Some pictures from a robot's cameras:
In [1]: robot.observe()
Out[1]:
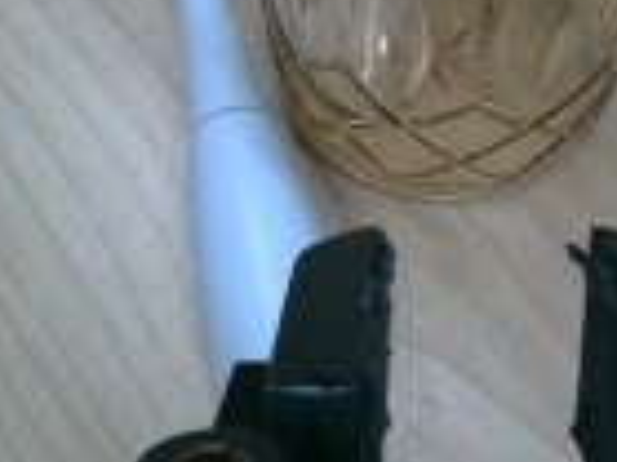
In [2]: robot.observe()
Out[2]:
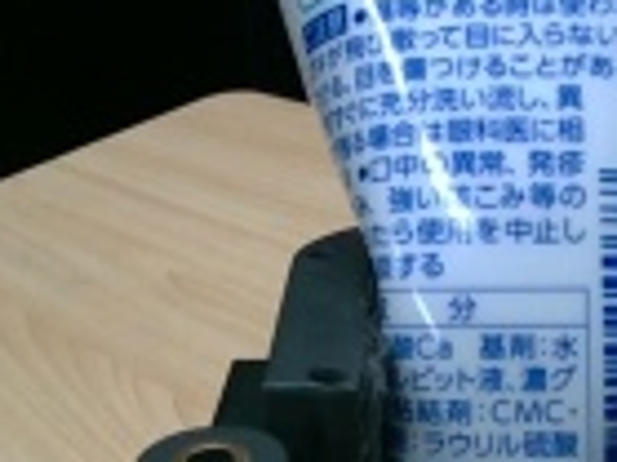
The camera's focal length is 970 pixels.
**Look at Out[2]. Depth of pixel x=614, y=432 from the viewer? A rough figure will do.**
3 in

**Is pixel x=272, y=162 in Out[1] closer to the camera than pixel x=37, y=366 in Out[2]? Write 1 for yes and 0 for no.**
1

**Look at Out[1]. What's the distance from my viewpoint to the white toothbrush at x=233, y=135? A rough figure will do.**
7 in

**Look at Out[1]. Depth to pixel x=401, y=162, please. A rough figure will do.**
7 in

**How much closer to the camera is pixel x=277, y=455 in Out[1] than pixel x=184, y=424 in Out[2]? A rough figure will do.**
10 in

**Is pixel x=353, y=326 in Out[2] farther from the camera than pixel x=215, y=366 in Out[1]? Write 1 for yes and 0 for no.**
0

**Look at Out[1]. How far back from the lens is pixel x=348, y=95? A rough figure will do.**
7 in

